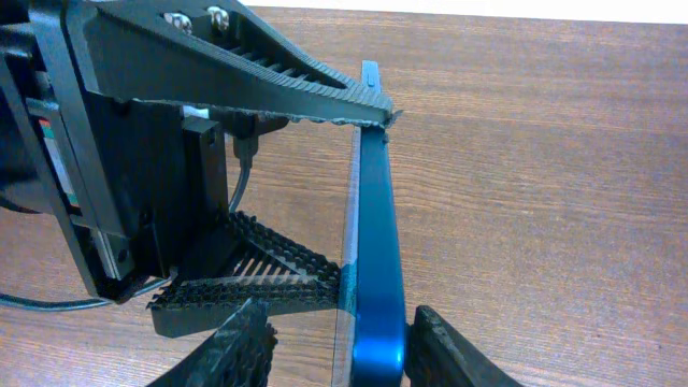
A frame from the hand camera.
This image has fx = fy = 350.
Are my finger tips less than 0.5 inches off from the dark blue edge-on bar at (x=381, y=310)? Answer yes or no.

no

